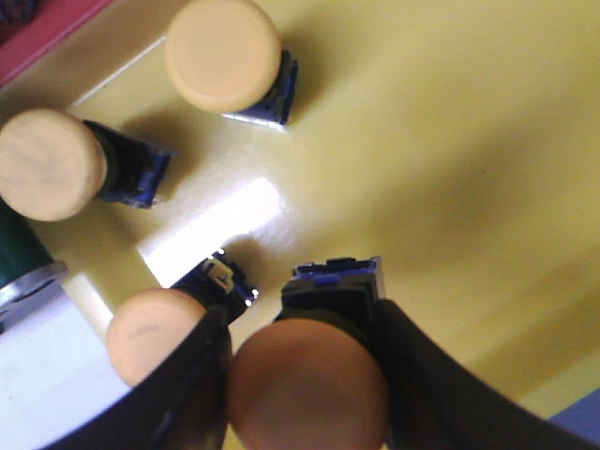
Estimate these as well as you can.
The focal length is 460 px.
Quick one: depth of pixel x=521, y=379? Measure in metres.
0.21

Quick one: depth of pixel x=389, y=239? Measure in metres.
0.22

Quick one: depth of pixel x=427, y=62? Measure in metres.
0.22

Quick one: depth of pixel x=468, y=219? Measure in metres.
0.22

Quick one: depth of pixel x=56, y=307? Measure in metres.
0.24

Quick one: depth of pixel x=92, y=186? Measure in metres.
0.16

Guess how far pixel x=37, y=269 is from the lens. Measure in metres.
0.17

